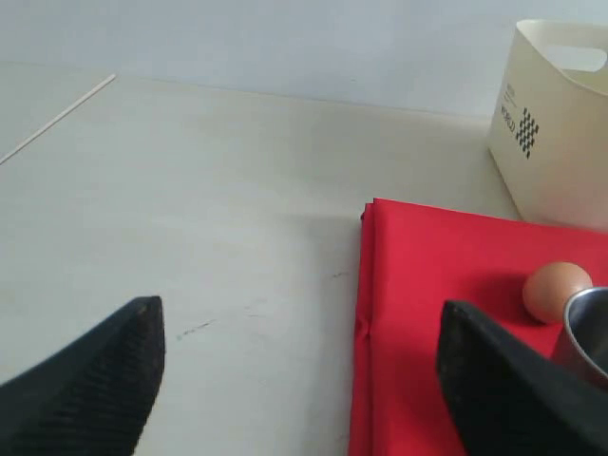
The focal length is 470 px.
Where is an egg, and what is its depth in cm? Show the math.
Pixel: (552, 284)
Opposite edges: (531, 314), (574, 264)
Size in pixels = sqrt((574 - 531)^2 + (314 - 264)^2) = 66 px
Real size: about 4.6 cm
Depth = focal length * real size / size in pixels = 470 * 4.6 / 66 = 32.8 cm
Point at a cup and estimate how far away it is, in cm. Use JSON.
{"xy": [590, 308], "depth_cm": 25.6}
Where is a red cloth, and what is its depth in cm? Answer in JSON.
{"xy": [427, 256], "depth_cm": 36.3}
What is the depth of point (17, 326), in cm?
32.8
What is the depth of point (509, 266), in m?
0.369
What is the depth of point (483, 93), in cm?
64.4
